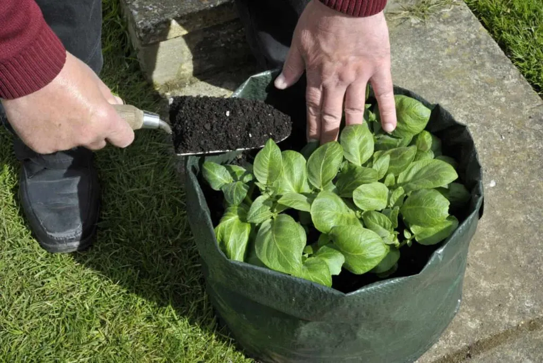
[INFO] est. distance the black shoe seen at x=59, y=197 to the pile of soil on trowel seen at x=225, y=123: 34 cm
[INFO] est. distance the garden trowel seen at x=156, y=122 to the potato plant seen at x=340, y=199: 24 cm
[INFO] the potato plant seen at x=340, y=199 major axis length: 26 cm
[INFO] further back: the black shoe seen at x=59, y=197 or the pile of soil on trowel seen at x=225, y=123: the black shoe
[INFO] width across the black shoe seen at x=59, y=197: 11 cm
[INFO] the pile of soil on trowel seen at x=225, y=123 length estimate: 14 cm
